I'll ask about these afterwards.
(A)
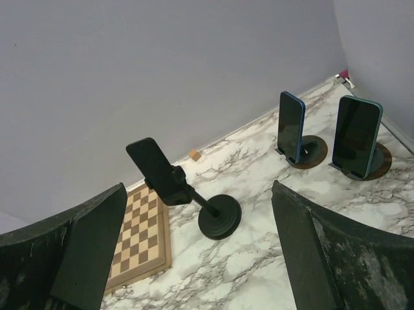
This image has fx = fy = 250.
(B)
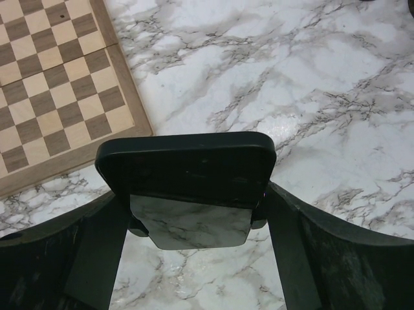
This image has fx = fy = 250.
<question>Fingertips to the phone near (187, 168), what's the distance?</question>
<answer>Around 4.6 centimeters</answer>
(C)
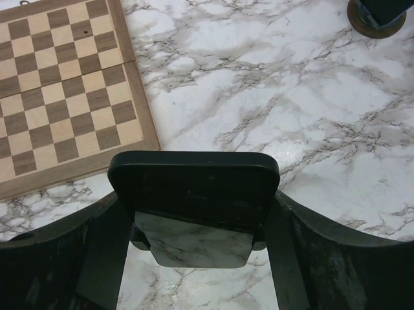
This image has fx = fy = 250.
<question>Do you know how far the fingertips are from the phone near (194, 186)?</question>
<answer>Around 3.5 centimeters</answer>
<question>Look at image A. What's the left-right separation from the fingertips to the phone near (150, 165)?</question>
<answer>9.5 centimeters left</answer>
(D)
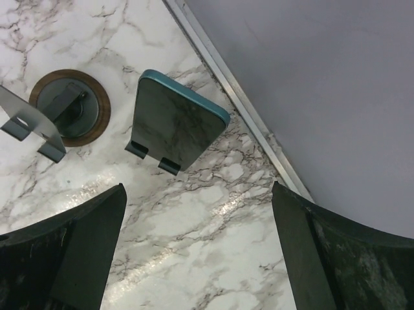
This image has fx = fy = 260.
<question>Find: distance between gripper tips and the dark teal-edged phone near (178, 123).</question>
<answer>Around 7.4 centimeters</answer>
